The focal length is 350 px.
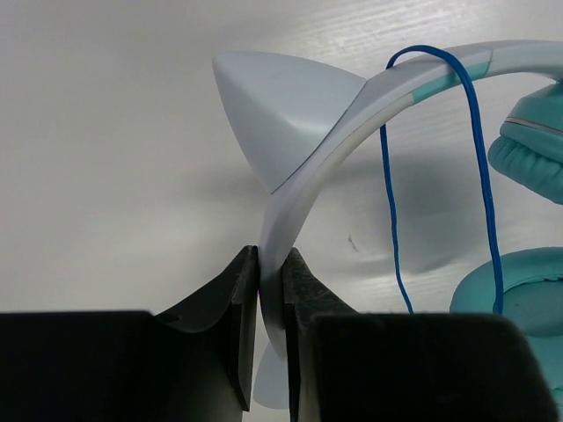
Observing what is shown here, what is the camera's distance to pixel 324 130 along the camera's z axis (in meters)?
0.104

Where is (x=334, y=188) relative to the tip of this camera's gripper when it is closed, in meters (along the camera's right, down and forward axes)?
(0.043, -0.036, 0.102)

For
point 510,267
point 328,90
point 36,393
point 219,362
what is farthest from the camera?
point 510,267

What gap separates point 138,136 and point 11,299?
0.177m

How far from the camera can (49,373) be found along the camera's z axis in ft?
0.100

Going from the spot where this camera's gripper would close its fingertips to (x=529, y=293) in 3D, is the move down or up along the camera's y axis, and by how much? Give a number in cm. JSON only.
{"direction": "down", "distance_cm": 2.3}

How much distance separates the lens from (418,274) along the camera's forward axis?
26.3 cm

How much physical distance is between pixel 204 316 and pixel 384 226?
20.3 centimetres

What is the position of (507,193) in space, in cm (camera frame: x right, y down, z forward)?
(16.2, -1.6, 24.7)

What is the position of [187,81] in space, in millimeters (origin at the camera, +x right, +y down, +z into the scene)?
(-68, -94, 240)

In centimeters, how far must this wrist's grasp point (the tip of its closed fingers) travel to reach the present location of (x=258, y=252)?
1.2

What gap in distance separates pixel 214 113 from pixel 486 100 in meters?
0.189

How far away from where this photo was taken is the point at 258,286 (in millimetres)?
127

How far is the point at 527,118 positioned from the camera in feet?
0.392

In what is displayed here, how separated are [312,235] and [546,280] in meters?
0.143

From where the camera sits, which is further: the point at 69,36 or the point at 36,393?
the point at 69,36

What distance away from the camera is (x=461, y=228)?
0.254m

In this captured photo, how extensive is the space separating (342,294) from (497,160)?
0.541ft

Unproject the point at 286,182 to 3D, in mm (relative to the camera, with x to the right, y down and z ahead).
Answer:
(1, -11, 113)

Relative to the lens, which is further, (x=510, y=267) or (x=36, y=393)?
(x=510, y=267)

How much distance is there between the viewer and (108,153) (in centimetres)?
25.3

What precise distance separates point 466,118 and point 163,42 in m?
0.217

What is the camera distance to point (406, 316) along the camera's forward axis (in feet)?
0.111

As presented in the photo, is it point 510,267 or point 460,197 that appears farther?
point 460,197

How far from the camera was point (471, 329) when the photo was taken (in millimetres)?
33

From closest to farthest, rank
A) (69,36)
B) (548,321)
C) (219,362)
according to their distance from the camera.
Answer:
(219,362) → (548,321) → (69,36)

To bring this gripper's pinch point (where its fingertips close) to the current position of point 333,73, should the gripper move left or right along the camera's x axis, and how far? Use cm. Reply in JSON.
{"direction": "right", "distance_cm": 2.2}
